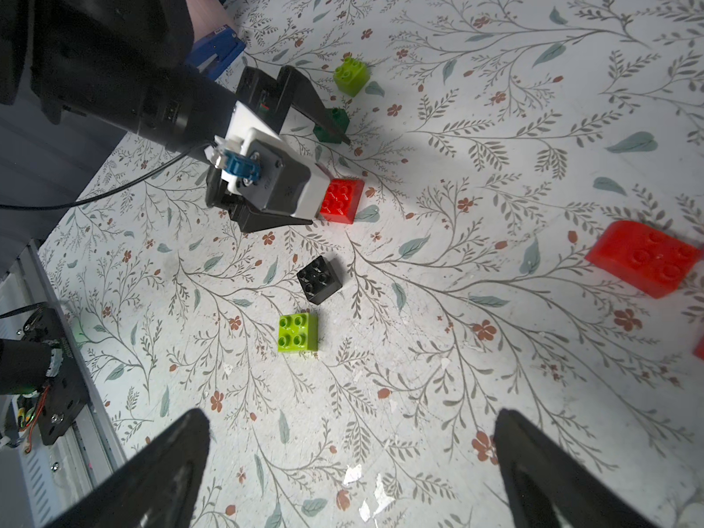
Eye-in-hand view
the red lego brick at pixel (642,255) left/right from fingers = 0.188 m right
required lateral move for the lime green brick at pixel (298,325) = left
TCP to the lime green brick at pixel (298,325) along tool axis = 0.154 m
